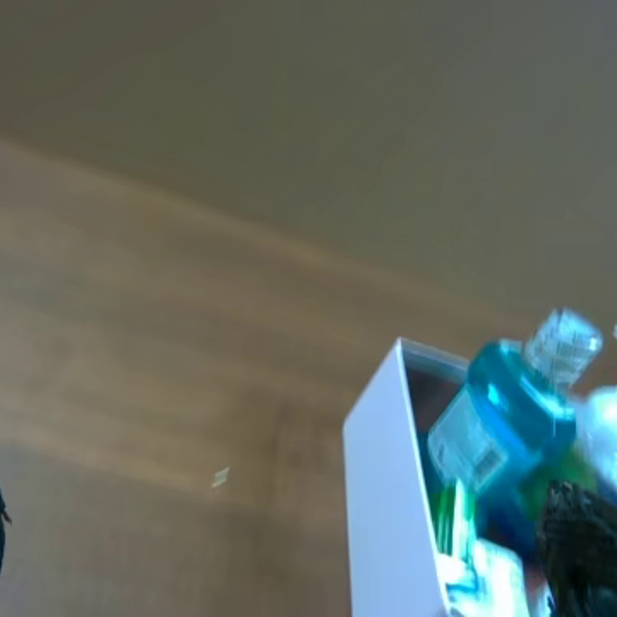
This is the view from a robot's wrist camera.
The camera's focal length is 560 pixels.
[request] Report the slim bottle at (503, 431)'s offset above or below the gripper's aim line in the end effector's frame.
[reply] It's 0.140m down.
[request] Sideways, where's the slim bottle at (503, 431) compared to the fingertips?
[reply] Close to 0.139m to the right.
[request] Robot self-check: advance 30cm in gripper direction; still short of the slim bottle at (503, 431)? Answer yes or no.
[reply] no
